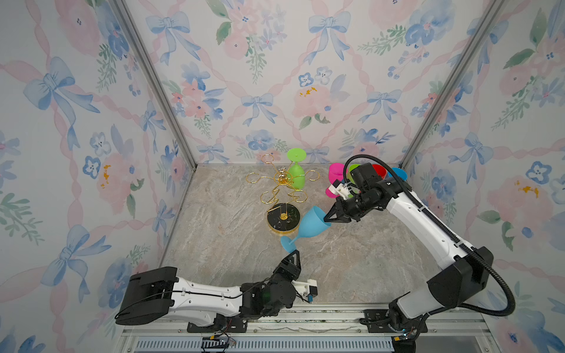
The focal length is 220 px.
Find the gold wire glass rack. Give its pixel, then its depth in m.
(283, 216), 0.999 m
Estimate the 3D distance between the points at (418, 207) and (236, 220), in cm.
74.3
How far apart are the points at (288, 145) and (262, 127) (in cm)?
17.2
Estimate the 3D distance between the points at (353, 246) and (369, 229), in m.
0.120
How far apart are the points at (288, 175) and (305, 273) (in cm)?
39.2
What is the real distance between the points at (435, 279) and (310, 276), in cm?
47.3
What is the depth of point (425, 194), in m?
1.082
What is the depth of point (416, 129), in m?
1.090
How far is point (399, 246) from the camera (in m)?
0.939
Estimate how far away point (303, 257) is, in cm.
90.6
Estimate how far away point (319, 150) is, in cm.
120.5
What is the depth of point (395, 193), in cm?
53.7
